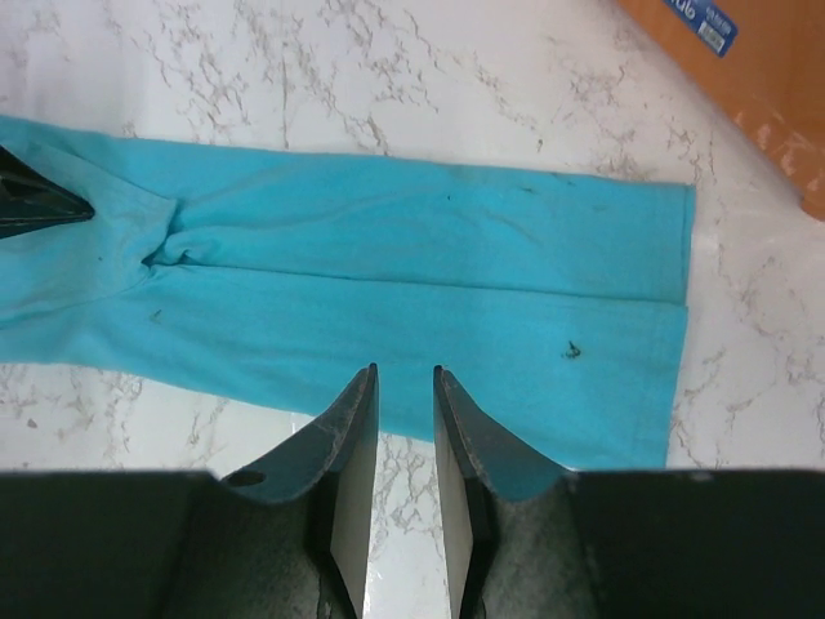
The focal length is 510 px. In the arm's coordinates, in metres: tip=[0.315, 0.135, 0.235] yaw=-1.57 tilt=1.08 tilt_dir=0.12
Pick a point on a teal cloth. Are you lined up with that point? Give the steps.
Teal cloth: pixel (245, 274)
Going straight down, the gripper lands at: (472, 399)
Gap right in the image ≈ -0.174 m
Gap up in the image ≈ 0.100 m
Image right, in the arm's axes = (cos(yaw), sin(yaw)) = (cos(-1.57), sin(-1.57)) = (0.001, -1.000)
Image up, in the arm's axes = (-sin(yaw), cos(yaw)) = (1.000, 0.001)
Move = gap right * image right + gap up * image up = -0.174 * (0.001, -1.000) + 0.100 * (1.000, 0.001) = (0.100, 0.174) m
New position = tip + move = (0.315, 0.135) + (0.100, 0.174) = (0.415, 0.309) m
Length of the move = sqrt(0.100^2 + 0.174^2) = 0.201 m
Lined up (within 0.02 m)? 0.201 >= 0.02, so no
